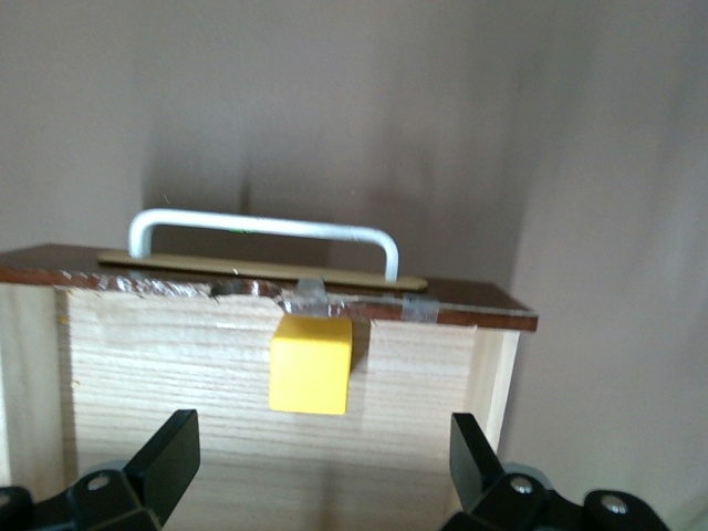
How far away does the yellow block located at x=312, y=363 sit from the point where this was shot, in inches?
10 in
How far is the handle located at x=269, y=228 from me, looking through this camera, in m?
0.26 m
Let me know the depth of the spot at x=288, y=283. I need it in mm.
252 mm
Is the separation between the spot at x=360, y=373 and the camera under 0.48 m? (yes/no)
yes
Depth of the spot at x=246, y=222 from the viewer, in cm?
26 cm
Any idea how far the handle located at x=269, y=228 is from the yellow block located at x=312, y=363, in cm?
9 cm
